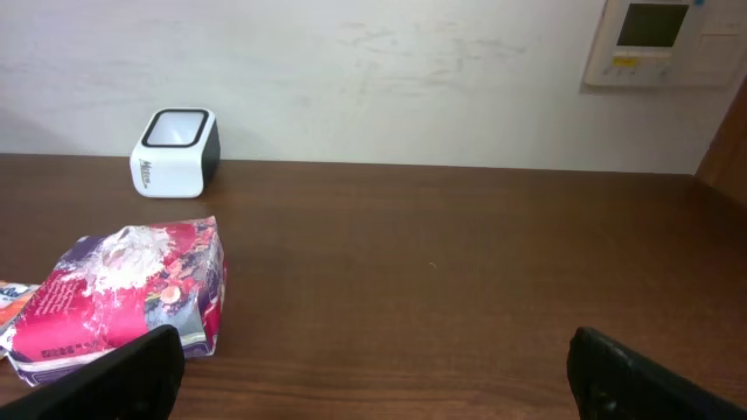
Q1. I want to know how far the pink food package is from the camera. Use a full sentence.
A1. Measured from the camera, the pink food package is 0.26 meters away.

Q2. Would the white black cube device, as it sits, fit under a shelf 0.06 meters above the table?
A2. Nope

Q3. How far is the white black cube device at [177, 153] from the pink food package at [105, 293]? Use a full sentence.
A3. Measured in 3D, the distance from the white black cube device at [177, 153] to the pink food package at [105, 293] is 0.27 meters.

